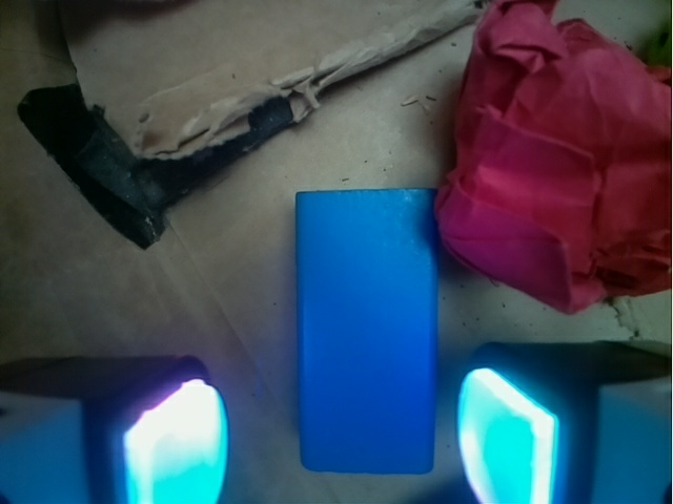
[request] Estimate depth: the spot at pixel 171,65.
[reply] 8.5 centimeters
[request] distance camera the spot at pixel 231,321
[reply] 9.3 centimeters
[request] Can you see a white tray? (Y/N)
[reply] N
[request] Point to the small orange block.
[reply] no small orange block in this image
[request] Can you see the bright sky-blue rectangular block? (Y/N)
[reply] Y
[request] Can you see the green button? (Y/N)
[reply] N
